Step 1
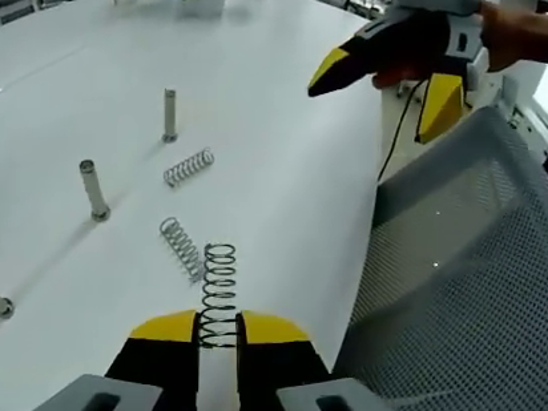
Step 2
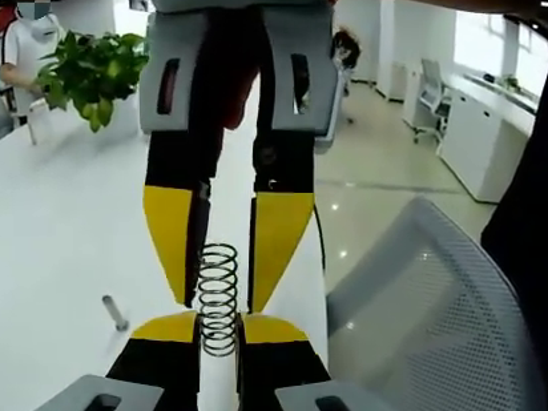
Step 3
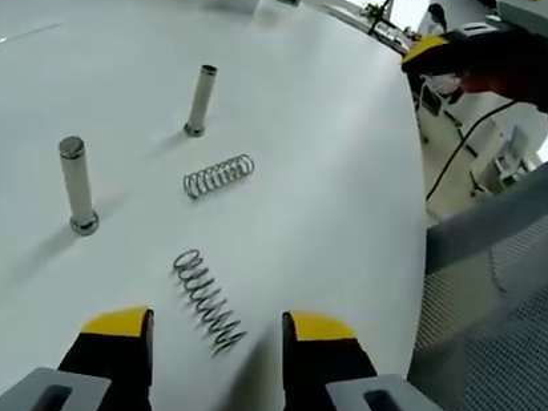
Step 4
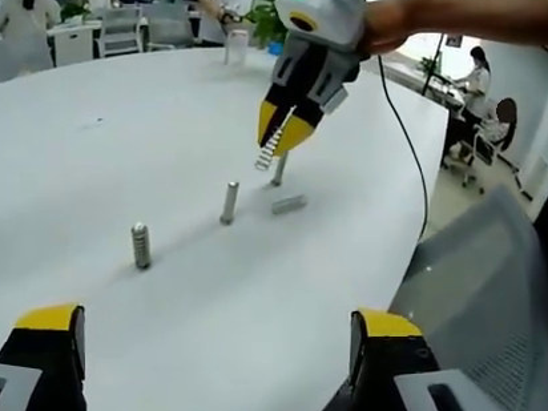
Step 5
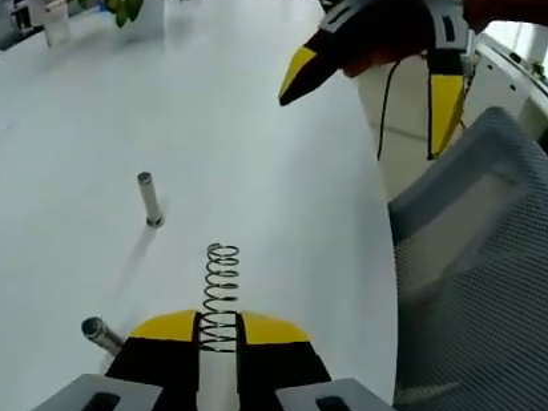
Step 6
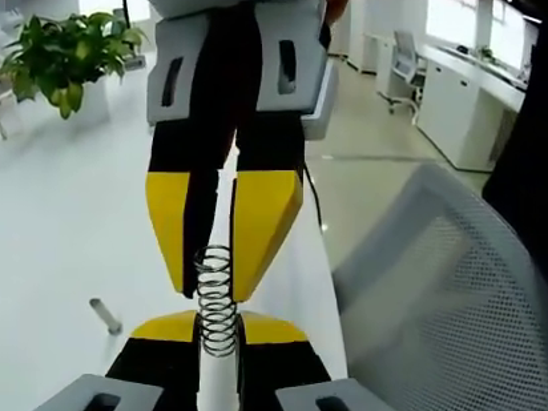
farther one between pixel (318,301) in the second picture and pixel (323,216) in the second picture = pixel (323,216) in the second picture
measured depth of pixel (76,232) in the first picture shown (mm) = 185
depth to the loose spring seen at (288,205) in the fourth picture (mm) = 386
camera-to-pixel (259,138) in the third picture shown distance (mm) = 241
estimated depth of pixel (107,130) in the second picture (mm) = 686
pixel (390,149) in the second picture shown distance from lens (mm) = 2679
